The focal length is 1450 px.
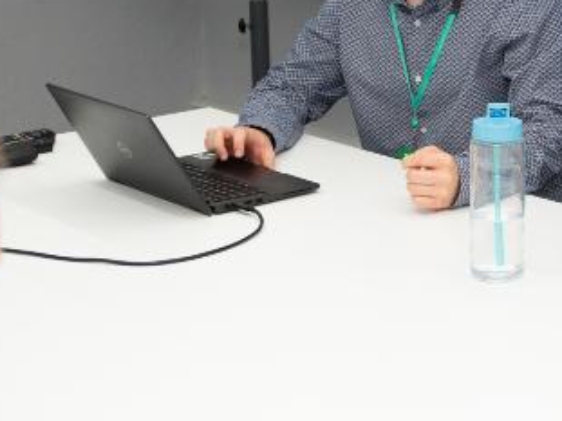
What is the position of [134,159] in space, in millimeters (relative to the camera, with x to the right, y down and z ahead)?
(-237, -82, 2346)

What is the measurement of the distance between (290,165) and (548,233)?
1.94 ft

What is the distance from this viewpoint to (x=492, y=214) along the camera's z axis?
2047 mm

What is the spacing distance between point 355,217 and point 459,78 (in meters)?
0.56

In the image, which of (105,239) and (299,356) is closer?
(299,356)

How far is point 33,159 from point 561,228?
101cm

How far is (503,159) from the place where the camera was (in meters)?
1.97

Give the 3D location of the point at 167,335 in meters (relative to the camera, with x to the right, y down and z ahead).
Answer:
(-0.14, 0.15, 1.79)

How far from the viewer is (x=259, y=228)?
2194mm

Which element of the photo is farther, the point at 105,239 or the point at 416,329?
the point at 105,239

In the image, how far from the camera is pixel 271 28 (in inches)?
185

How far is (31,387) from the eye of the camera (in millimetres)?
1659

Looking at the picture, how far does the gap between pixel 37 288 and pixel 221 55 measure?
3.12 metres

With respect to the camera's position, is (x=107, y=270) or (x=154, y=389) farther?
(x=107, y=270)

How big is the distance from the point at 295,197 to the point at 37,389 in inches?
31.2

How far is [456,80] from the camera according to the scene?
268cm

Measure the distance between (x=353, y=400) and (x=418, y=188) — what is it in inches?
26.9

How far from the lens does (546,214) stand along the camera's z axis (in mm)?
2228

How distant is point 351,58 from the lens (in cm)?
282

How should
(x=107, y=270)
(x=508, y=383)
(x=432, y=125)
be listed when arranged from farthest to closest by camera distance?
(x=432, y=125) → (x=107, y=270) → (x=508, y=383)

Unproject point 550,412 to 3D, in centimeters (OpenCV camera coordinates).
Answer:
(28, 21, 154)

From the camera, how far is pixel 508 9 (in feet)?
8.59

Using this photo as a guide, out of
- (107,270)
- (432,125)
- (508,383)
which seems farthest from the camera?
(432,125)
